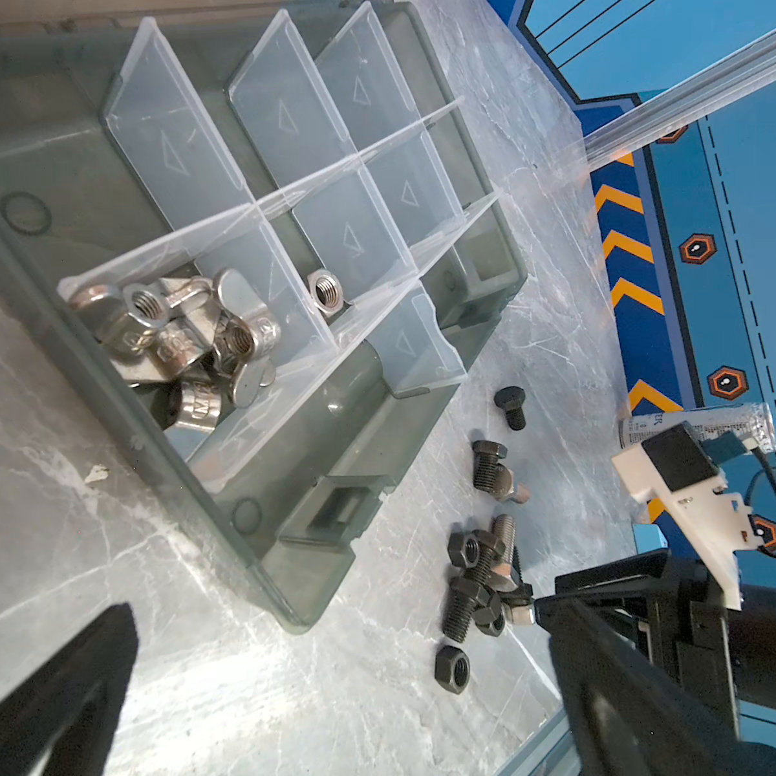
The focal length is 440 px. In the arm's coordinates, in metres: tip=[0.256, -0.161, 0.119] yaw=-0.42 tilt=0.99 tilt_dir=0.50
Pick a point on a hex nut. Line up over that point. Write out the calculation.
Hex nut: at (449, 661)
Where the gripper would land: (153, 579)
Offset right in the picture ≈ 0.178 m
Offset up in the picture ≈ -0.060 m
Picture right, in the arm's axes = (cos(yaw), sin(yaw)) = (cos(-0.42), sin(-0.42)) = (0.913, -0.408)
Picture up, in the arm's axes = (-sin(yaw), cos(yaw)) = (0.408, 0.913)
Move = offset right · picture right + offset up · picture up = 0.178 · (0.913, -0.408) + (-0.060) · (0.408, 0.913) = (0.138, -0.127) m
Goal = tip + move = (0.256, -0.161) + (0.138, -0.127) = (0.394, -0.288) m
Length of the move = √(0.138² + (-0.127)²) = 0.188 m
Lined up before the move (within 0.02 m)? 0.188 ≥ 0.02, so no
